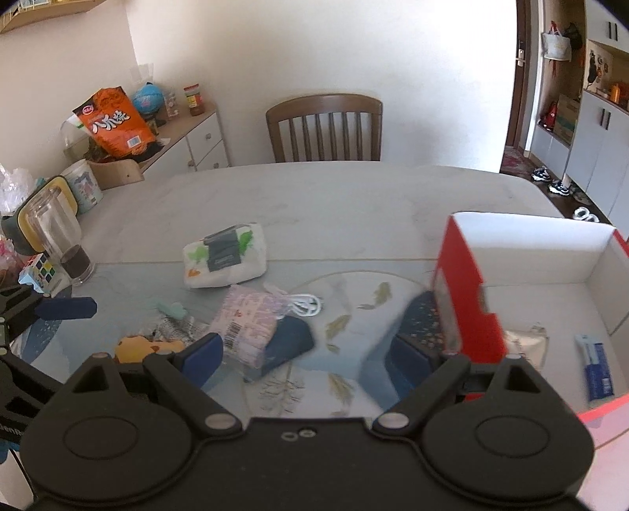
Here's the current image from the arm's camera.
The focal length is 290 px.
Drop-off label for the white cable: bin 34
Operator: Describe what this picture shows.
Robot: A black gripper is held over a pale dining table scattered with packets, a cable and an open box, with a chair and cabinets in the background.
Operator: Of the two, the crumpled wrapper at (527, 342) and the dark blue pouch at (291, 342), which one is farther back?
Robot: That's the dark blue pouch.
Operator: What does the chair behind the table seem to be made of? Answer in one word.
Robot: Wood
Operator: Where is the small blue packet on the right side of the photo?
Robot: Inside the open box
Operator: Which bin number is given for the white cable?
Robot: The white cable should go in bin 34.
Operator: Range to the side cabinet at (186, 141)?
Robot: Close to 34.3 inches.
